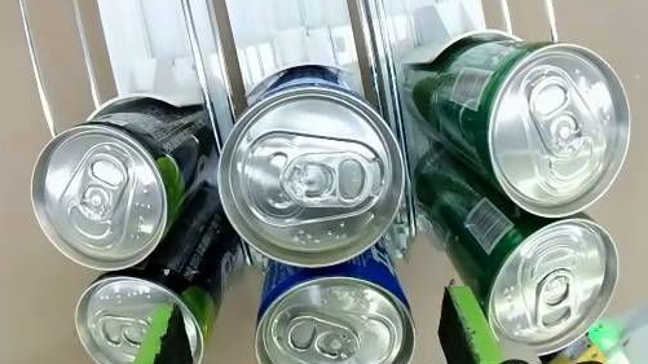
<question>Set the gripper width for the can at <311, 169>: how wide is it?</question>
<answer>0.05 metres</answer>
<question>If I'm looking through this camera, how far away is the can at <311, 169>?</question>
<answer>0.13 metres</answer>
